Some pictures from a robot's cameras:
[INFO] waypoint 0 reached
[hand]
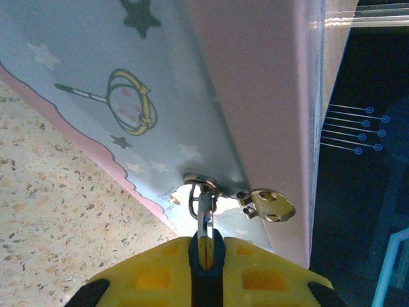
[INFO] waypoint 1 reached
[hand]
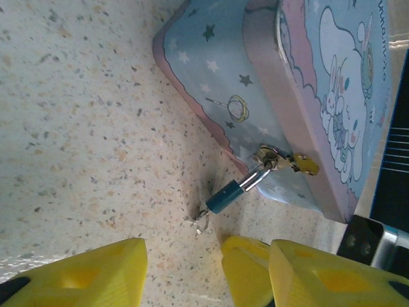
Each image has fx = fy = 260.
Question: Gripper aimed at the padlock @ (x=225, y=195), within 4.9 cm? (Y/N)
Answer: Y

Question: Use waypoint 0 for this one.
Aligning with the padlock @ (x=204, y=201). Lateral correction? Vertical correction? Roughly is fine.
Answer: I'd say 0 cm to the left and 2 cm up.

